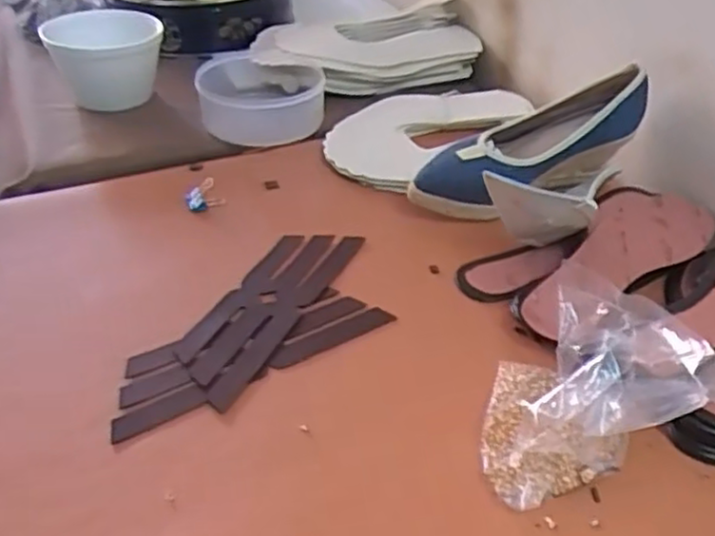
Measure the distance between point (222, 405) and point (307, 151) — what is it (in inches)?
13.36

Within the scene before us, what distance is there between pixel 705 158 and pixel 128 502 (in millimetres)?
549

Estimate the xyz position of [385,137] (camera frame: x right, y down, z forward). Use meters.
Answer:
(0.030, -0.139, 0.748)

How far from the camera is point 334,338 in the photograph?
1.782ft

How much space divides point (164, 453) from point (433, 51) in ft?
1.955

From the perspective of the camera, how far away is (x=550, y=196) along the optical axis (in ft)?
1.810

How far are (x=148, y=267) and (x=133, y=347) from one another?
0.104m

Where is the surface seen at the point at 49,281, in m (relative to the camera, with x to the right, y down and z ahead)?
(-0.256, 0.011, 0.595)

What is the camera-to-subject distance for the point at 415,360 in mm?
520

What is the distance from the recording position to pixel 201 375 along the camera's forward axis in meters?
0.510

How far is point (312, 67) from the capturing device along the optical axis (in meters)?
0.811

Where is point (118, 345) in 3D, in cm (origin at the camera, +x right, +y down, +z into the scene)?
(-17.8, 5.8, 53.3)

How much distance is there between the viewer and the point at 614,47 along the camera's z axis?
0.785 m

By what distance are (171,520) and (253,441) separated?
71 millimetres

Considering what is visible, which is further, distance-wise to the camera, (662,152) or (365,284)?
(662,152)

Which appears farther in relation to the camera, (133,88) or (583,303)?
(133,88)

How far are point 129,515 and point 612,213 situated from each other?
45.8 centimetres

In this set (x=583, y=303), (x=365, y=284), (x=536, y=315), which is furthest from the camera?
(x=365, y=284)

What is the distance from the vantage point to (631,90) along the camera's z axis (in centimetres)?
61.9

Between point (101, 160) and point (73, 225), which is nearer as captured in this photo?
point (73, 225)

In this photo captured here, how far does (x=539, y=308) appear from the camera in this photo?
54.6 centimetres

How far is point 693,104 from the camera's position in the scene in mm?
626

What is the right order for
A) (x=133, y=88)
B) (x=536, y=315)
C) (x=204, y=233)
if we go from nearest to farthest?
1. (x=536, y=315)
2. (x=204, y=233)
3. (x=133, y=88)
